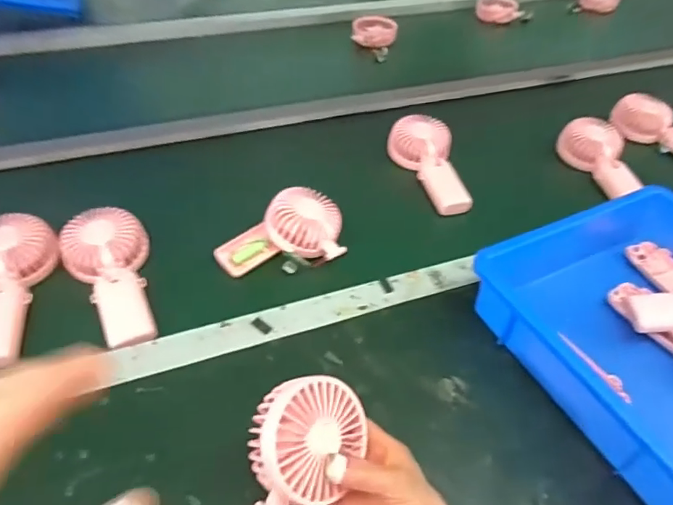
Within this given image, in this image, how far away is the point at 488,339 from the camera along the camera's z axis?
528 mm

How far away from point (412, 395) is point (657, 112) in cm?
66.1

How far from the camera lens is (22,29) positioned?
1.020 meters

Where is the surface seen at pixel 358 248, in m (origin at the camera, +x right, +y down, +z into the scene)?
(0.028, -0.005, 0.631)

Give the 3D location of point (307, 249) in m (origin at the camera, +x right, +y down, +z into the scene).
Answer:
(-0.033, -0.003, 0.591)

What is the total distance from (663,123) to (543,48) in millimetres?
542

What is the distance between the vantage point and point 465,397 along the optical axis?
0.484 m

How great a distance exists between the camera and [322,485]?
360 millimetres

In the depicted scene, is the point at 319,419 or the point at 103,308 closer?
the point at 319,419

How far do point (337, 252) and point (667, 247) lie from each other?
0.396 meters

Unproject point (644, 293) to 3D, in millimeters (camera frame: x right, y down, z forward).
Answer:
(334, 44, 545)

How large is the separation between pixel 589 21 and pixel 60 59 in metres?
1.158

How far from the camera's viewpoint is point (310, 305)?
551mm

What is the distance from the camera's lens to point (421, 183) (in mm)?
711

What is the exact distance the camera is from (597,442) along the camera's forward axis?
0.436 metres

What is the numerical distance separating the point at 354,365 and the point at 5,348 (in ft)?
1.096

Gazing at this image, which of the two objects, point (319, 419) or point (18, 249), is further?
point (18, 249)

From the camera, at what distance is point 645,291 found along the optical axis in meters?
0.546

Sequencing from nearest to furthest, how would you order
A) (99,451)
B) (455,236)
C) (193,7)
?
(99,451) < (455,236) < (193,7)

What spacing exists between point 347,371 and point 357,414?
0.102 m

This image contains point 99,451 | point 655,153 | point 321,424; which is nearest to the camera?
point 321,424

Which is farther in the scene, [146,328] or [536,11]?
[536,11]

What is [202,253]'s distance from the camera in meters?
0.603
